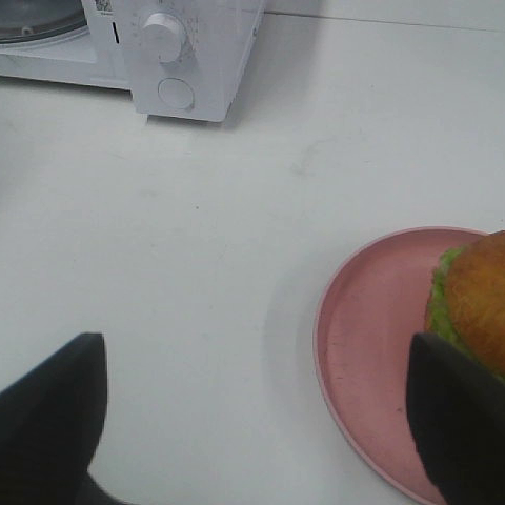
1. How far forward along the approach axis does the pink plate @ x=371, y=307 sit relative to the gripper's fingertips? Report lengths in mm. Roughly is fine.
234
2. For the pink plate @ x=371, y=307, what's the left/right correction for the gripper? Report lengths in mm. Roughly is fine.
87 to the right
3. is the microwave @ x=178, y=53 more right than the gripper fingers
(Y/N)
N
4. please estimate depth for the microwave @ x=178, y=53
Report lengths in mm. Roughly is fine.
450
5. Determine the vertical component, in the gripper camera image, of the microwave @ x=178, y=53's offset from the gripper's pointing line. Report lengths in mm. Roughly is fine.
54 up
